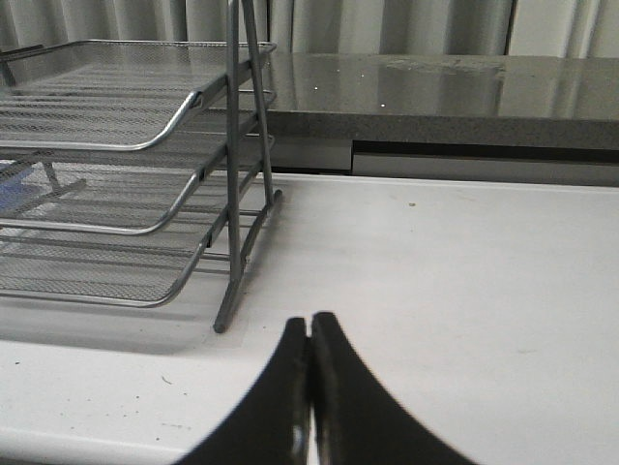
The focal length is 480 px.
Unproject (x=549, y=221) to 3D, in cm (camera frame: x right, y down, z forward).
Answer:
(28.4, 0.0, 56.1)

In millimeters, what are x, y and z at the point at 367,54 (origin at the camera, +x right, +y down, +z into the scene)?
(144, -395, 1135)

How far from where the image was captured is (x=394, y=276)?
463 mm

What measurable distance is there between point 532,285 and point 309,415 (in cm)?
42.1

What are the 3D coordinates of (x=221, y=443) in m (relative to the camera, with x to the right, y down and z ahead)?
(-0.012, 0.030, 0.065)

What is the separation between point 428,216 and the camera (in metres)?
0.575

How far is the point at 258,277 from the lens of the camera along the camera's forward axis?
18.17 inches

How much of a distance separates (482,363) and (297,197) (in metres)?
0.332

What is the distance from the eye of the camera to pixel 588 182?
0.650 metres

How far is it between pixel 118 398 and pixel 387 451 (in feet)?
1.043

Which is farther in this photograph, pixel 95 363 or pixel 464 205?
pixel 464 205

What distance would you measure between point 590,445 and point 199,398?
252 millimetres

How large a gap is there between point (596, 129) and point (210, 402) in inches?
22.41

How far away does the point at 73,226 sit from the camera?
1.109 feet

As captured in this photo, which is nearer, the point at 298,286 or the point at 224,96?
the point at 224,96

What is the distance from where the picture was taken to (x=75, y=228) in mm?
338

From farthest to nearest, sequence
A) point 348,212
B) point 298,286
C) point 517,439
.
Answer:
1. point 348,212
2. point 298,286
3. point 517,439

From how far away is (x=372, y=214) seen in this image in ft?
1.907

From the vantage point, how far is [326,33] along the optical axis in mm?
1251

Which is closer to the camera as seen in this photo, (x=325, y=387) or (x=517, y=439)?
(x=325, y=387)

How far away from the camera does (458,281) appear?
1.488 feet

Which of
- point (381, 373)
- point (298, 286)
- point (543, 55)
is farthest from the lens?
point (543, 55)

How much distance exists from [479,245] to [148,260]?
1.131 ft
